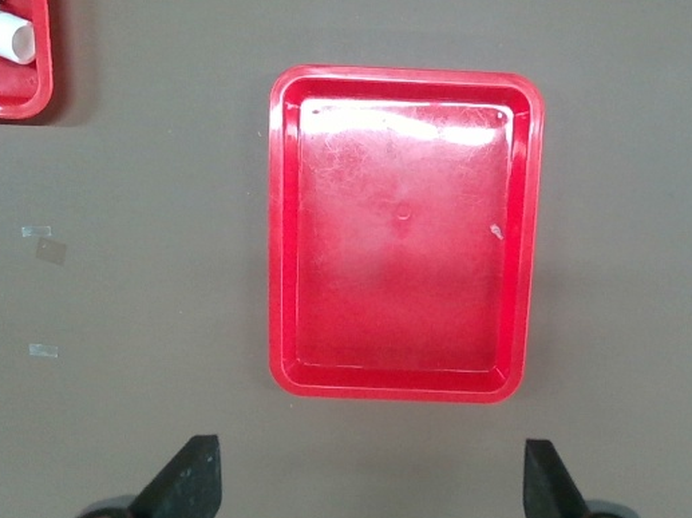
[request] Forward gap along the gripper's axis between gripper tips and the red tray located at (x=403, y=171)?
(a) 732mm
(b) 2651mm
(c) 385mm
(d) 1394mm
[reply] c
